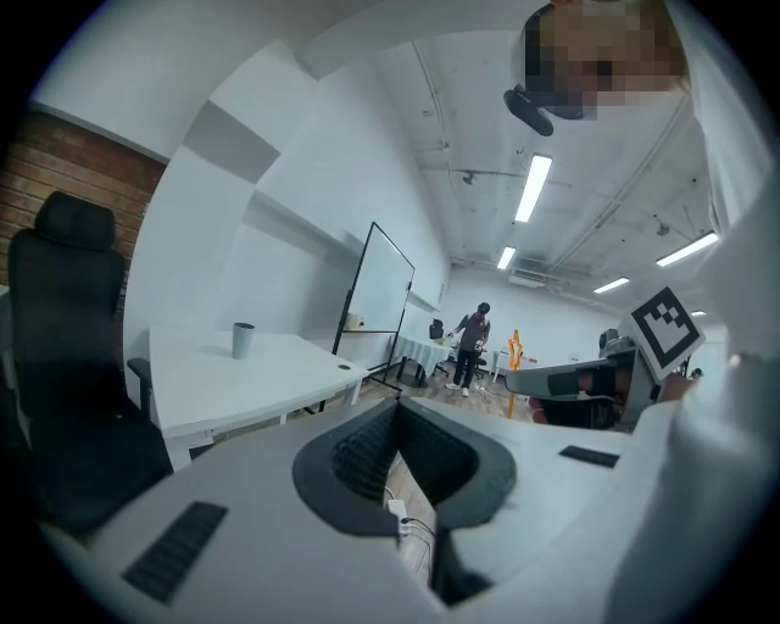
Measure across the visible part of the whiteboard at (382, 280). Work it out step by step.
Physical size ~ 84.9 cm
Opposite edges: (369, 331), (393, 245)
Apparent size = sqrt((393 - 369)**2 + (331 - 245)**2) = 89 px
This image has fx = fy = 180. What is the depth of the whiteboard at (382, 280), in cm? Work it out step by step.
Depth = focal length * physical size / apparent size = 180 * 84.9 / 89 = 171.7 cm
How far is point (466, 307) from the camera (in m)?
4.914
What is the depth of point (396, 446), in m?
0.098
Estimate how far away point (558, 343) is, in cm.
389.3
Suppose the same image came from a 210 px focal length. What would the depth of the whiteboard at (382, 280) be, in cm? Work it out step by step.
Depth = focal length * physical size / apparent size = 210 * 84.9 / 89 = 200.3 cm
